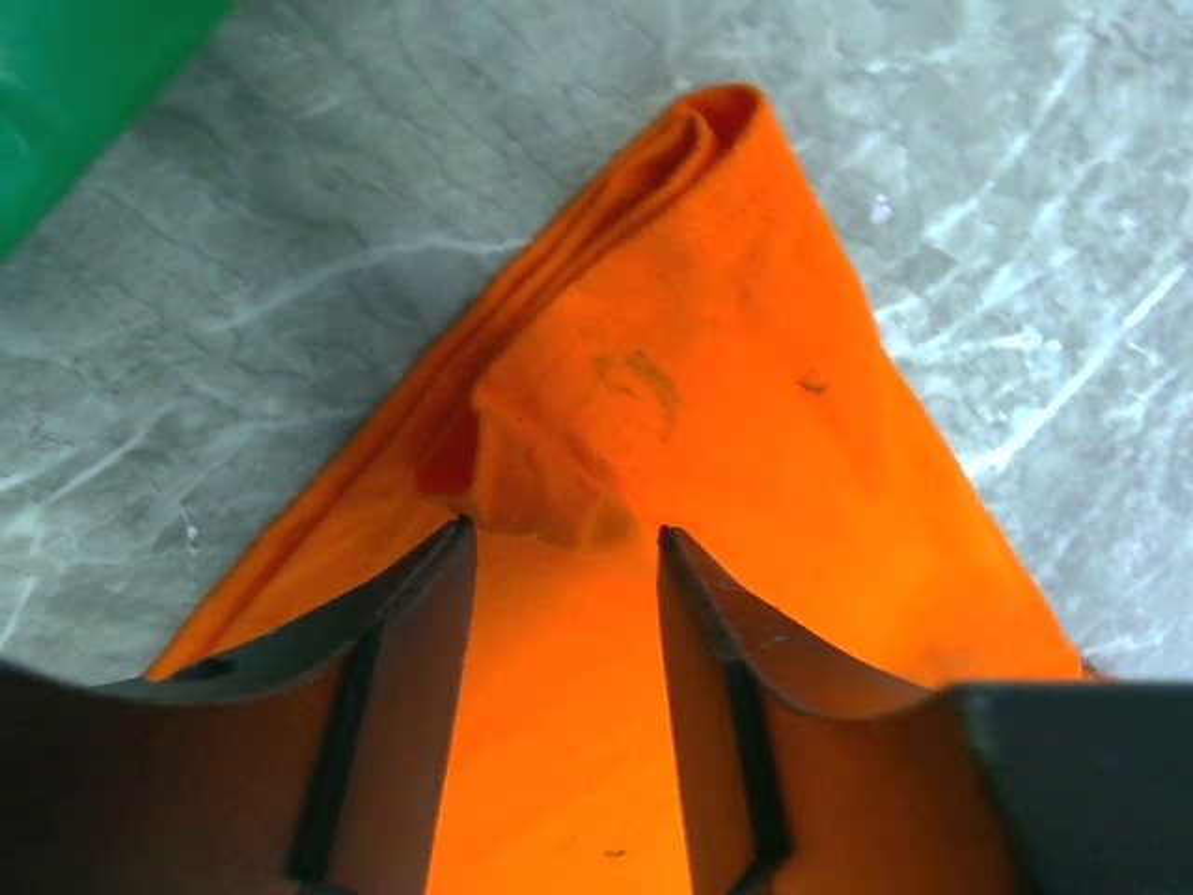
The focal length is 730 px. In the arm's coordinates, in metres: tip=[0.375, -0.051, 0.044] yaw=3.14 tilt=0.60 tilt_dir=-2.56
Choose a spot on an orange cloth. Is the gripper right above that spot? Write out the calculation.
Orange cloth: at (673, 364)
Spot straight below the gripper: (520, 484)
Gap right in the image ≈ 0.042 m
Gap up in the image ≈ 0.019 m
Image right, in the arm's axes = (cos(yaw), sin(yaw)) = (cos(3.14), sin(3.14)) = (-1.000, 0.002)
Image up, in the arm's axes = (-sin(yaw), cos(yaw)) = (-0.002, -1.000)
Move = gap right · image right + gap up · image up = 0.042 · (-1.000, 0.002) + 0.019 · (-0.002, -1.000) = (-0.042, -0.019) m
Goal = tip + move = (0.375, -0.051) + (-0.042, -0.019) = (0.333, -0.070) m
Distance to move = √((-0.042)² + (-0.019)²) = 0.046 m
Lined up (within 0.02 m)? 0.046 ≥ 0.02, so no
